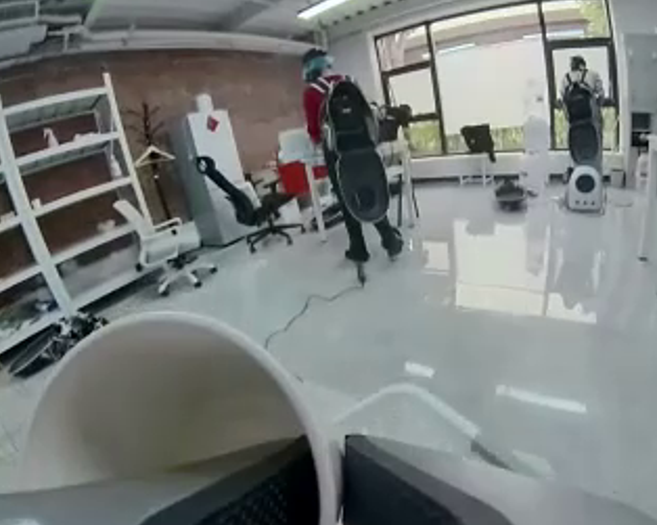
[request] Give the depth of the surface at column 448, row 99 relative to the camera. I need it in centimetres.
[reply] It's roughly 447.7 cm from the lens.
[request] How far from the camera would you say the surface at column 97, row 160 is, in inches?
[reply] It's about 108.2 in away.
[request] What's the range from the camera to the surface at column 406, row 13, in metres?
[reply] The surface at column 406, row 13 sits about 4.021 m away.
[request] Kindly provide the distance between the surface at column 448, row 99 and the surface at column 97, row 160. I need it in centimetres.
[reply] They're about 476.5 cm apart.
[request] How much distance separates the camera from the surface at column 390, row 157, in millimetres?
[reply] The surface at column 390, row 157 sits about 2595 mm away.
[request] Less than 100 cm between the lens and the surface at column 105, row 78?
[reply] no
